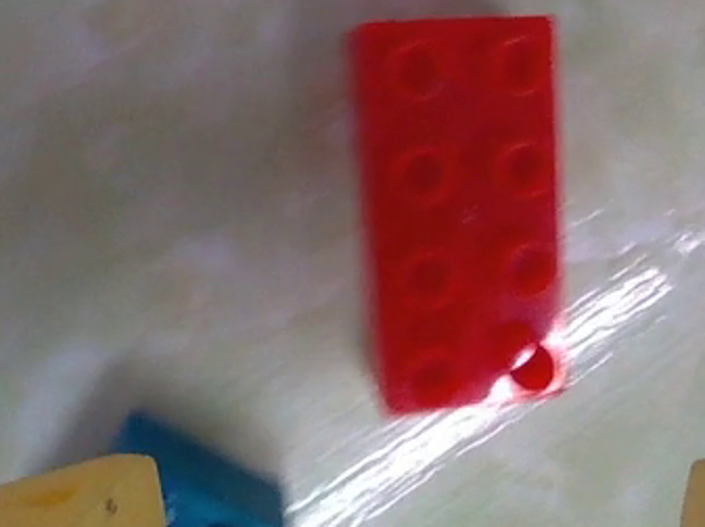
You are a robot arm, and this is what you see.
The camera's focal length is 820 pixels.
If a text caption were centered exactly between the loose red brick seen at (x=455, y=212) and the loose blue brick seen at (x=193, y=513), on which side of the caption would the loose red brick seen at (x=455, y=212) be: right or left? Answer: right
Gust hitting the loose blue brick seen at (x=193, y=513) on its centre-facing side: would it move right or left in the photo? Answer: left
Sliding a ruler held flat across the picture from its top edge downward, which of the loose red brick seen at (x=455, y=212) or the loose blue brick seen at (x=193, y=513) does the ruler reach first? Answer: the loose red brick
